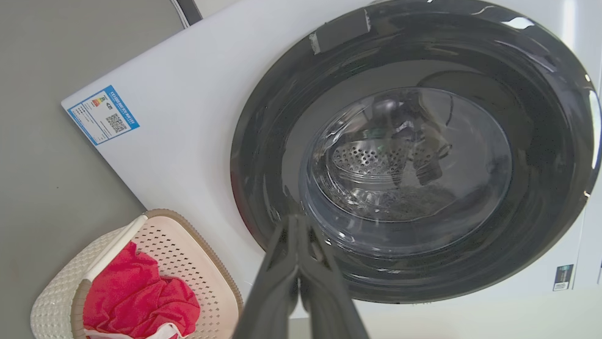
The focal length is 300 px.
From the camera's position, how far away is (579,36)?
1.174ft

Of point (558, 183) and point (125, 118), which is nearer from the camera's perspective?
point (558, 183)

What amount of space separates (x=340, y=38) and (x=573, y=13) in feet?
0.891

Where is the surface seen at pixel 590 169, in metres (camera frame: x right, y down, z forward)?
(0.384, -0.001, 0.385)

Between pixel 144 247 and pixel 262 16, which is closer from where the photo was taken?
pixel 262 16

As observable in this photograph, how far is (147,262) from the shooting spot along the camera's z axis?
0.549 metres

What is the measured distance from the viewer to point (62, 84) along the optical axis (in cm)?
56.7

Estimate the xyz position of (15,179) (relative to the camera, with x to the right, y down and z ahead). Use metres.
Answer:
(-0.436, 0.015, 0.444)

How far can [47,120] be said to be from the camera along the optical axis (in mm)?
520

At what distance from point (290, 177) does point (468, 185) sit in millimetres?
284

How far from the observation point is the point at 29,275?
414 millimetres

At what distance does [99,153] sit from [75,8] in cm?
32.0

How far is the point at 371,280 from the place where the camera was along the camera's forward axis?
1.836ft

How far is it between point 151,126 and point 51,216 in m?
0.217

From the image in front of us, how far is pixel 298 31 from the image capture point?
40.2cm

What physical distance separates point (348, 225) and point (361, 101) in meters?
0.240

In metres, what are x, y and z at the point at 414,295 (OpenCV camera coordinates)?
(0.216, 0.239, 0.548)

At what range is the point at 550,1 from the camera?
0.348 m

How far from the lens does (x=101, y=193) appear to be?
1.857ft

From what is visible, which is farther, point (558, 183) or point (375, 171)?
point (375, 171)

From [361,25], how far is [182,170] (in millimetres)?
378
